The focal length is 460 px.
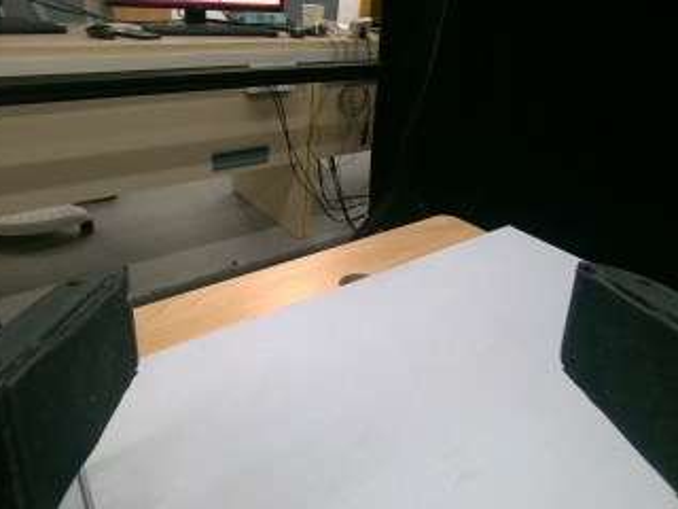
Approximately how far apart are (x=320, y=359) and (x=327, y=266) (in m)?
0.18

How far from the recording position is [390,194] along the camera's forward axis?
62.97 inches

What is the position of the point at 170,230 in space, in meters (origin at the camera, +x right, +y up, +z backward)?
(-0.687, 0.099, -1.818)

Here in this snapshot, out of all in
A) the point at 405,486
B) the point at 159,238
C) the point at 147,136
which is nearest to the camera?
the point at 405,486

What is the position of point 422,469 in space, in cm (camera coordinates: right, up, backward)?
(5.4, -14.2, -30.8)

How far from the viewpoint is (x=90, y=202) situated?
76.93 inches

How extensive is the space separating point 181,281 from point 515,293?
126.3 centimetres

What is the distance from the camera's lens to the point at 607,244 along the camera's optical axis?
50.38 inches

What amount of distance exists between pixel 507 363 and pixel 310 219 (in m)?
1.49

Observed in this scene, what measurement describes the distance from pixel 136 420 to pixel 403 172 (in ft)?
4.42

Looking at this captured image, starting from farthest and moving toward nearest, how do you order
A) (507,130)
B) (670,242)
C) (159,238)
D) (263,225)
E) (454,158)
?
(263,225) > (159,238) > (454,158) > (507,130) > (670,242)

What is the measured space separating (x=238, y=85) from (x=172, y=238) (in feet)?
2.93

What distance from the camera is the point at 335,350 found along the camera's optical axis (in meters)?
0.40

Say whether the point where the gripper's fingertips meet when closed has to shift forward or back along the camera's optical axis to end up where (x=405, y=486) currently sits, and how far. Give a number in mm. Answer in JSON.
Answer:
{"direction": "forward", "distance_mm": 181}

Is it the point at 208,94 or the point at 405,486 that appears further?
the point at 208,94

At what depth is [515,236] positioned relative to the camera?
0.62 meters

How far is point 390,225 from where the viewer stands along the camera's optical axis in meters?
1.68

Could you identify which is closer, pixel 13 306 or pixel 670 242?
pixel 670 242

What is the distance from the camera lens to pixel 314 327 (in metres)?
0.42

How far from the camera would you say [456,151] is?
1615 millimetres

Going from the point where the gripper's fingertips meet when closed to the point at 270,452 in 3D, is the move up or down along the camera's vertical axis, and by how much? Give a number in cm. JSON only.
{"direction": "down", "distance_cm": 12.6}

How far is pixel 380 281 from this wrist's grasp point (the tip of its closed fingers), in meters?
0.39

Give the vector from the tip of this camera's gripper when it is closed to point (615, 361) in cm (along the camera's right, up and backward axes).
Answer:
(4.9, -1.2, 2.9)

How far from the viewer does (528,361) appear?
412 mm

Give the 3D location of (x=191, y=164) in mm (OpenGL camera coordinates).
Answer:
(-473, 289, -1436)

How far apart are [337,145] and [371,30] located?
1.375 feet

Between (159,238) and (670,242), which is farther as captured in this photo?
(159,238)
